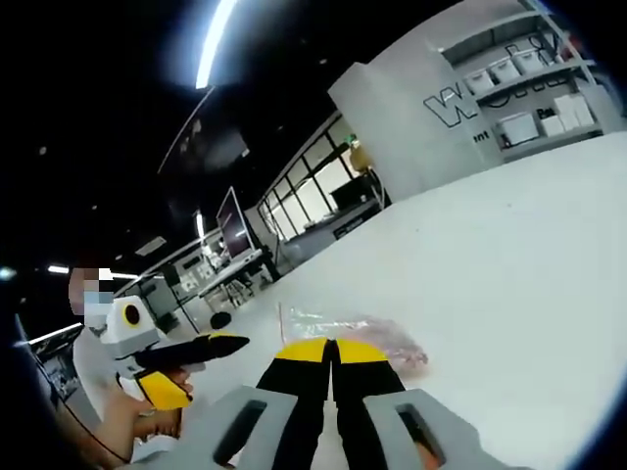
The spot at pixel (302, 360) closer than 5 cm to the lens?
no
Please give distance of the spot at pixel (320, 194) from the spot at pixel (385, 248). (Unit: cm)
~427.0 cm
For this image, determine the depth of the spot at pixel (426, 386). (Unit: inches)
I'd say 4.5 in.
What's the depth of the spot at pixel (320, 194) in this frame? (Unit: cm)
Depth: 460.1 cm.
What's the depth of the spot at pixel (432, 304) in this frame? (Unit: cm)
The spot at pixel (432, 304) sits about 20.6 cm away.
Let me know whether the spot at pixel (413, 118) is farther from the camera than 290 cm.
no
